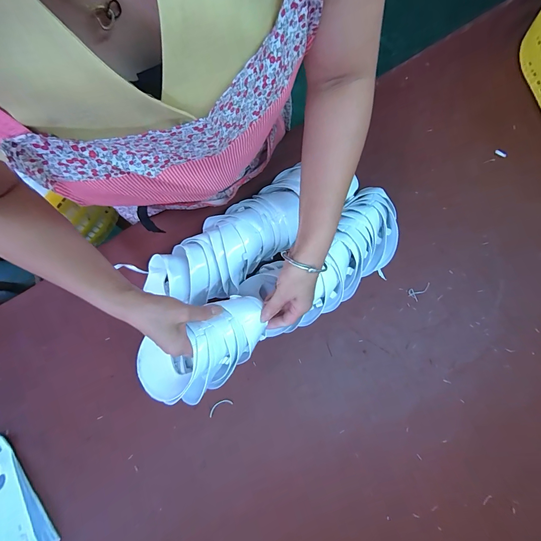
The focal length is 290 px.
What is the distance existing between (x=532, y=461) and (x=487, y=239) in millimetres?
418

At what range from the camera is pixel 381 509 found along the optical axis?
503mm

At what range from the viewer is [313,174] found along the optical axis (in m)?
0.387

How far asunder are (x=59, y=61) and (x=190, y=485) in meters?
0.617

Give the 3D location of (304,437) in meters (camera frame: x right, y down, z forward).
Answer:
(0.063, 0.311, 0.547)

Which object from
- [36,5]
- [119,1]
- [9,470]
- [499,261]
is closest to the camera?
[36,5]

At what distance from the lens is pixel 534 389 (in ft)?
1.764

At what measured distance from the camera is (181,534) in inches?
19.82

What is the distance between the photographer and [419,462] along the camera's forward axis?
1.694 feet

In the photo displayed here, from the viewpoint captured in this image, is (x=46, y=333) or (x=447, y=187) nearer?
(x=46, y=333)

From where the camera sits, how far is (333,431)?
53.8 cm

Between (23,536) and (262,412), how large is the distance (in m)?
0.427

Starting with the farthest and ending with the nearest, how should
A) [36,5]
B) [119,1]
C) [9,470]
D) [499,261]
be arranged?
1. [499,261]
2. [9,470]
3. [119,1]
4. [36,5]

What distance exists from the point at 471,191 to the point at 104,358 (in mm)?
852

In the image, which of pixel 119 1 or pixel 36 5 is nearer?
pixel 36 5

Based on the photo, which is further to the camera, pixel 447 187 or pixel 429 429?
pixel 447 187

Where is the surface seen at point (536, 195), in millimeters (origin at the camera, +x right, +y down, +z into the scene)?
(600, -168, 662)

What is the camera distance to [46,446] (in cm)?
52.4

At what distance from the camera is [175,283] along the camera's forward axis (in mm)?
503

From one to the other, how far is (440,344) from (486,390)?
0.349ft

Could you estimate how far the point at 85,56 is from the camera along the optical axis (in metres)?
0.150

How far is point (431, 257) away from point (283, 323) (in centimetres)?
36.8

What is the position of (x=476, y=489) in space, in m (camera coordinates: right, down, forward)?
(0.352, 0.375, 0.503)
